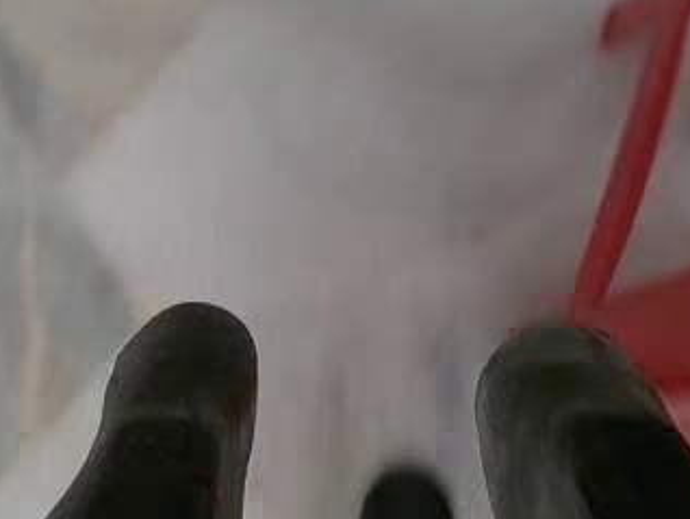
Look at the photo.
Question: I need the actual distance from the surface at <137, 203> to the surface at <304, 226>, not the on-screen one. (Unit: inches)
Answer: Around 5.0 in, point to point.

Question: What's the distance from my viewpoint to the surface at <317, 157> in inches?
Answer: 26.8 in.

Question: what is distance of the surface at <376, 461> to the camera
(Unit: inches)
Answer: Somewhere near 25.5 in.

